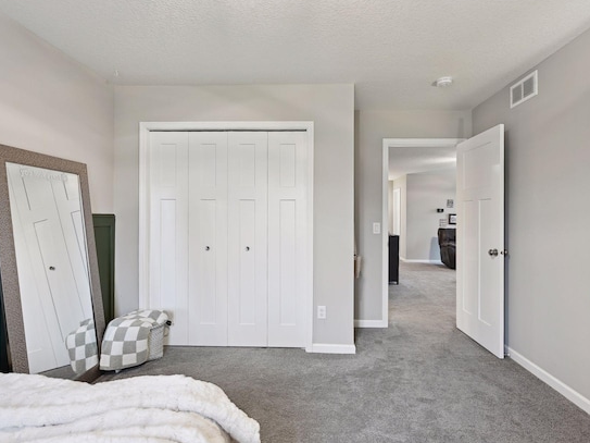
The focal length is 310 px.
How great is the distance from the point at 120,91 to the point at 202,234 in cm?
152

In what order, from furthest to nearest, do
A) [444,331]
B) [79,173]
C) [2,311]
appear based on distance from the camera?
[444,331]
[79,173]
[2,311]

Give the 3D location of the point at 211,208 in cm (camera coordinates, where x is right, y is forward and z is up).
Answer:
(-77, 292, 12)

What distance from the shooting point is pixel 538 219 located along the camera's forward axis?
2.34 metres

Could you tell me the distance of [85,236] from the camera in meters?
2.47

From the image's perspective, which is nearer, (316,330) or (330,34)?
(330,34)

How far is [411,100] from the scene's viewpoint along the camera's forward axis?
125 inches

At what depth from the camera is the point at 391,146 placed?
3.53 metres

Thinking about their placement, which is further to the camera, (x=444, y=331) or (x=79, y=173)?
(x=444, y=331)

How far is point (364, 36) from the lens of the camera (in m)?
2.05

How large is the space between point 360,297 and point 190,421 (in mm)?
2766

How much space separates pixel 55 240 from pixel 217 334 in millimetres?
1495

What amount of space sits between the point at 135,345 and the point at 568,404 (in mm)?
3067

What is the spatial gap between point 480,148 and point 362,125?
1.24 m

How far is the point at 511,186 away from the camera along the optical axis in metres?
2.67

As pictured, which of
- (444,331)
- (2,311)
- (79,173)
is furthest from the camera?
(444,331)

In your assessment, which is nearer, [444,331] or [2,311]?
[2,311]

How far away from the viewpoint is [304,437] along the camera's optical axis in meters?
1.70

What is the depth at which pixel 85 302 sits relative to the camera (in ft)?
7.87

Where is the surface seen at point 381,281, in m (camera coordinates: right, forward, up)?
(0.97, 3.43, -0.67)

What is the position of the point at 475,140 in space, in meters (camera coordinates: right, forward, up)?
(1.75, 2.97, 0.78)

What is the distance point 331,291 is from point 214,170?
1.54 metres

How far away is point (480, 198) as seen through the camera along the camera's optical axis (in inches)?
115
